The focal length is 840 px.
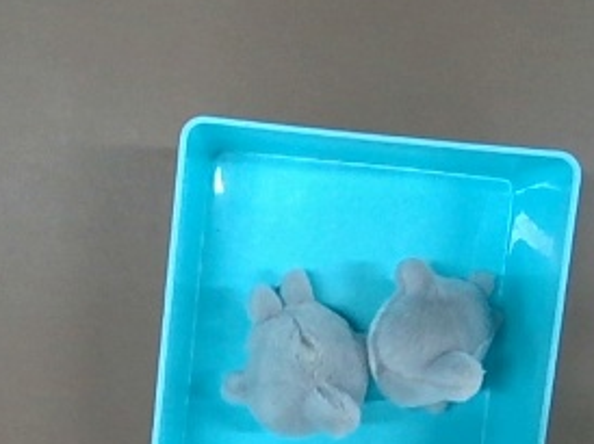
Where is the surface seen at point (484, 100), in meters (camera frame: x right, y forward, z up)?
(0.133, 0.619, 0.085)

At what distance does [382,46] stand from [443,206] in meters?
0.122

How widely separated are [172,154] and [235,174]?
0.156ft

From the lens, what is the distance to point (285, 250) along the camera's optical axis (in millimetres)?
614

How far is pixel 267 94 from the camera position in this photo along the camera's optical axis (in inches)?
24.18

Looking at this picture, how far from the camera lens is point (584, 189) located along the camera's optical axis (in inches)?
24.42

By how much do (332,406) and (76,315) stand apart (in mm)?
206

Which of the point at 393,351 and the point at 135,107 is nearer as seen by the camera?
the point at 393,351

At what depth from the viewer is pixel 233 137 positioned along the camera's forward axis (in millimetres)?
555

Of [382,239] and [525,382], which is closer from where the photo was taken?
[525,382]

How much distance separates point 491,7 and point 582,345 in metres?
0.252

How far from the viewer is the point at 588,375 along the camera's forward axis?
61.8cm

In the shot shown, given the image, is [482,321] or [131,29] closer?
[482,321]

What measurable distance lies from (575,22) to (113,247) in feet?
1.205

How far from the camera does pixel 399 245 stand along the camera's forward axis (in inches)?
24.29

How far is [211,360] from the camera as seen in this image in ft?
2.006

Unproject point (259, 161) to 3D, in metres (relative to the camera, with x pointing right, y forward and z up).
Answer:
(-0.028, 0.613, 0.043)

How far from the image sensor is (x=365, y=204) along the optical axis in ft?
2.022

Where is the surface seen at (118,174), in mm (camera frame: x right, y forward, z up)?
(-130, 610, 34)

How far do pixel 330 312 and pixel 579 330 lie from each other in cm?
18.9

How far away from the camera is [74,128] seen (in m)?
0.609
